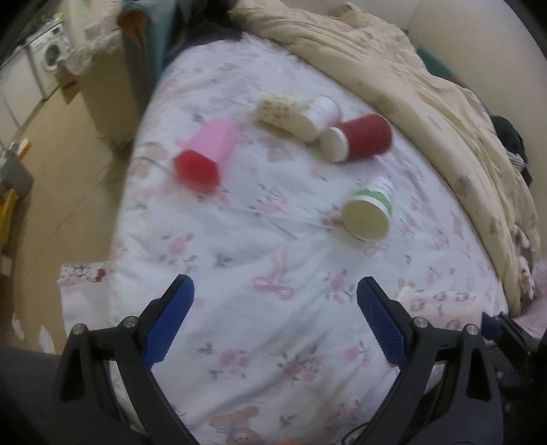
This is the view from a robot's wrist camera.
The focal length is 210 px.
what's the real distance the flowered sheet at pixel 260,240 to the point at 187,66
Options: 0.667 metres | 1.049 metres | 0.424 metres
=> 0.424 metres
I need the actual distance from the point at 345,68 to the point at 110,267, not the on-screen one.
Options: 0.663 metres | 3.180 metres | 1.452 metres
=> 0.663 metres
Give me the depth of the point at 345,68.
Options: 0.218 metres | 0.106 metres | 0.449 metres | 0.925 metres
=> 0.449 metres
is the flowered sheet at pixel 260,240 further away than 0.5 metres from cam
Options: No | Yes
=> No
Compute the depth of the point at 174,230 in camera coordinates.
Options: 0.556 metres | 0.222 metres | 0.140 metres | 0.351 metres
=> 0.222 metres
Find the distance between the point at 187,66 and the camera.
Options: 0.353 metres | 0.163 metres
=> 0.353 metres
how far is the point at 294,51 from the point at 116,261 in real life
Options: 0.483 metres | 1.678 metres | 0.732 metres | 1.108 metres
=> 0.732 metres
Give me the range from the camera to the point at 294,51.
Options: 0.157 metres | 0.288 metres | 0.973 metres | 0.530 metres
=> 0.530 metres
